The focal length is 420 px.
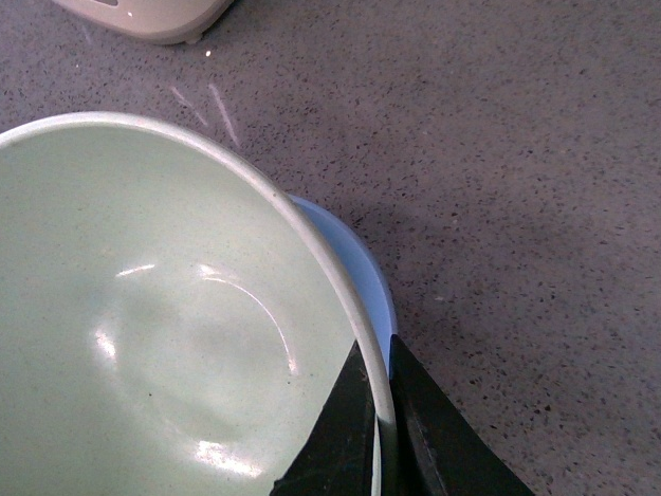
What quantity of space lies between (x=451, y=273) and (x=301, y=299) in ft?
0.389

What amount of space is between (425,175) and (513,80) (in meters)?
0.081

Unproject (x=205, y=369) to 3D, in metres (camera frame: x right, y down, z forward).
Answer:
(-0.042, 0.041, 0.139)

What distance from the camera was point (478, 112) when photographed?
9.68 inches

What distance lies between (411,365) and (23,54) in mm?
367

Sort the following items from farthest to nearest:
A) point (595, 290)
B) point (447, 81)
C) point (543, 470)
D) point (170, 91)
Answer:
point (170, 91), point (447, 81), point (595, 290), point (543, 470)

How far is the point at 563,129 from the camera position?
9.29 inches

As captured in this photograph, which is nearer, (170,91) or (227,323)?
(227,323)

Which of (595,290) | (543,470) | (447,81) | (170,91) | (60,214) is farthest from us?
(170,91)

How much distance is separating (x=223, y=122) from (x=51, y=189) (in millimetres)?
164

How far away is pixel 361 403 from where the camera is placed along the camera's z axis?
75 millimetres

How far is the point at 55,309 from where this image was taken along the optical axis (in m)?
0.137

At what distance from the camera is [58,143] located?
0.312 ft

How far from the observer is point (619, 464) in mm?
184

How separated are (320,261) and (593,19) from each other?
0.913 feet

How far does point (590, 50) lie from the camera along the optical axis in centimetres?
25.0

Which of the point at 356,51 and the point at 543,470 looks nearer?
the point at 543,470

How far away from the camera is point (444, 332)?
0.688ft

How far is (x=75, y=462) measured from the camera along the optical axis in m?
0.135

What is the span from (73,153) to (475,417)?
0.191 meters

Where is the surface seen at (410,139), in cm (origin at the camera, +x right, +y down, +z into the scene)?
(4.7, -6.3, 24.6)

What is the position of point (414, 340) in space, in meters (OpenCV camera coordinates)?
(0.042, 0.046, 0.211)

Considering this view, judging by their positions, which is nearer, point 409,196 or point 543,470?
point 543,470
